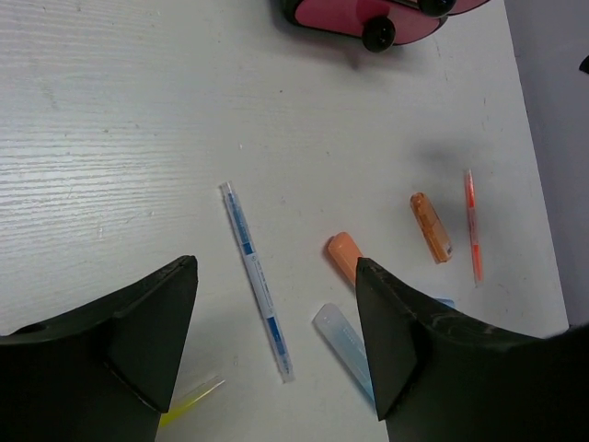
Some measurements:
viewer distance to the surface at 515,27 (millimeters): 669
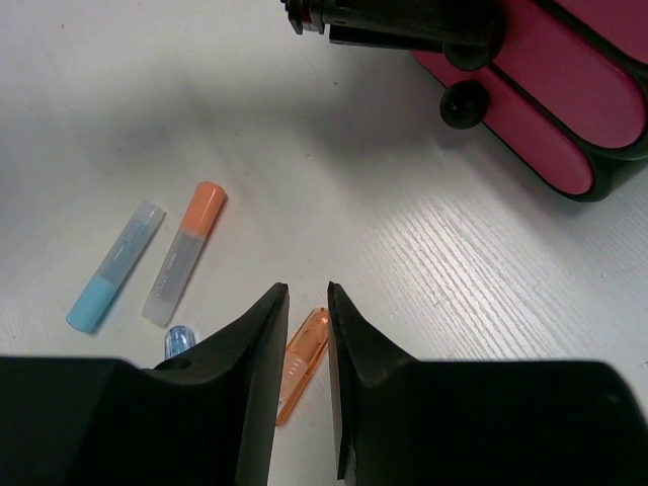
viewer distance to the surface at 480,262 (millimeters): 264
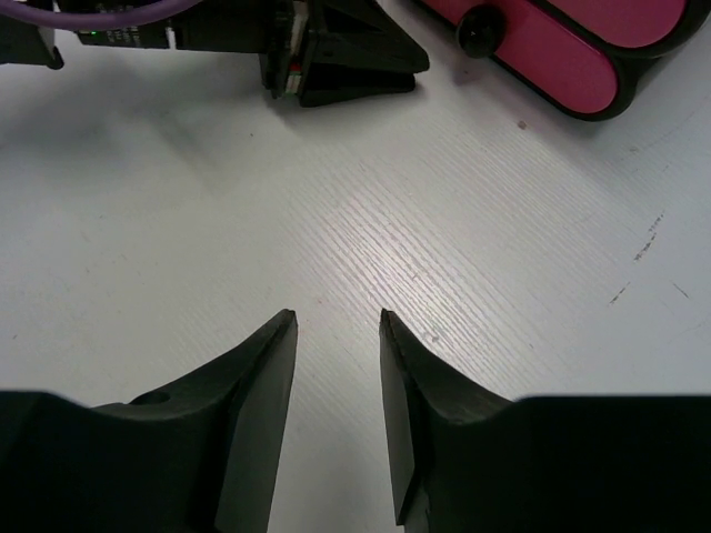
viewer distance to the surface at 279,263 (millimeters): 283
